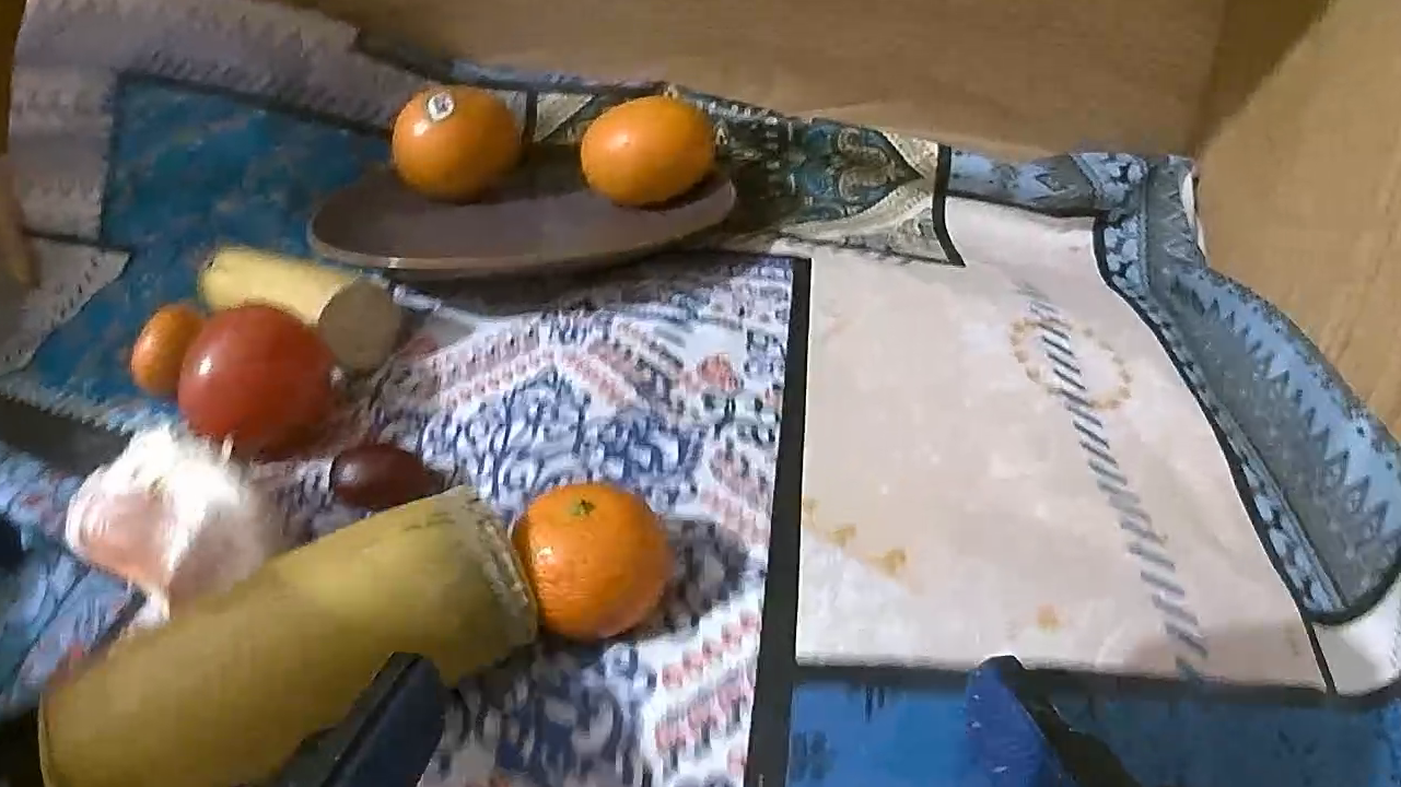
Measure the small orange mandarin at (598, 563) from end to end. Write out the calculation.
Real size ~ 3.2 cm
Opposite edges: (571, 484), (623, 635)
Apparent size = sqrt((623 - 571)**2 + (635 - 484)**2) = 160 px
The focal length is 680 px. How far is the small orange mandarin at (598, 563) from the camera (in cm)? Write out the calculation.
Depth = focal length * real size / apparent size = 680 * 3.2 / 160 = 13.6 cm
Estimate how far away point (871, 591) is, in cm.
14.8
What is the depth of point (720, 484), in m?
0.178
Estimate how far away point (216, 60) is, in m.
0.241
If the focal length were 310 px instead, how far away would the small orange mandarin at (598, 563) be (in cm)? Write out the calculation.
Depth = focal length * real size / apparent size = 310 * 3.2 / 160 = 6.2 cm
